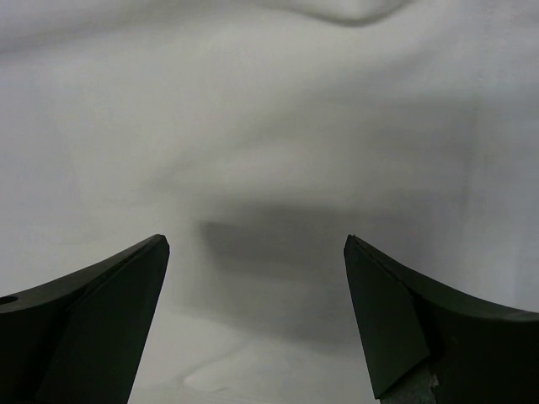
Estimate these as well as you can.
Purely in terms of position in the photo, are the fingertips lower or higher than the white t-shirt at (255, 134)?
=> lower
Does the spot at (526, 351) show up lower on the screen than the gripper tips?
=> yes
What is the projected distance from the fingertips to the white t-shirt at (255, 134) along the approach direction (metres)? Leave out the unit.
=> 0.04
